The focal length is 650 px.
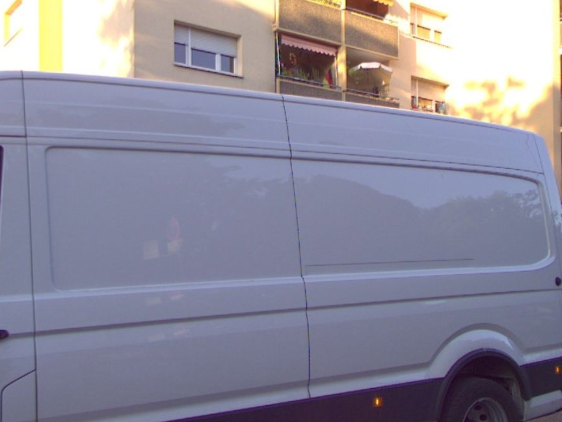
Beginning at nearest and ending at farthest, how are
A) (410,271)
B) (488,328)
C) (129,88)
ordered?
(129,88)
(410,271)
(488,328)

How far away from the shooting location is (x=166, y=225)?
3.48 m

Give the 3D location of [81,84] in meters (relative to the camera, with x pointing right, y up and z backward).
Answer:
(-1.07, 0.65, -3.39)

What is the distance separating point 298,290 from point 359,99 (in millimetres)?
1377

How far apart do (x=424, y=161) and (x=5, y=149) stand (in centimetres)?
279

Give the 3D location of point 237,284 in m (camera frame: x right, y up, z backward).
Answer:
(-0.26, -0.40, -3.62)

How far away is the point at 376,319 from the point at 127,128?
74.5 inches

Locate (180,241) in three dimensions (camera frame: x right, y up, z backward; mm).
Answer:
(-562, -159, -3516)

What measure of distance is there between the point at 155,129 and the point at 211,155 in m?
0.36

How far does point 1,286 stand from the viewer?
2979mm

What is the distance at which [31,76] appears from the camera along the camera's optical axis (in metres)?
3.28

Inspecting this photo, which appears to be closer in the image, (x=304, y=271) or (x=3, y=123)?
(x=3, y=123)

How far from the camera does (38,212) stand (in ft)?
10.3

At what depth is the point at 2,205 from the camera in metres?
3.05

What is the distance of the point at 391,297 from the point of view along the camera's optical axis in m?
4.19

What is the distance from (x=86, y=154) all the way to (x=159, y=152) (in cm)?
42

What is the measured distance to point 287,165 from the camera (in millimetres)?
4000

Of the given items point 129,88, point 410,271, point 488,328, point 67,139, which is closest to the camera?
point 67,139

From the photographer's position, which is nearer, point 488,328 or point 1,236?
point 1,236

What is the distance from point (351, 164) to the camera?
14.0ft

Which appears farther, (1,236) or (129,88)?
(129,88)

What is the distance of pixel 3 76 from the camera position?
125 inches

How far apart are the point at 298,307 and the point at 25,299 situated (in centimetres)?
156
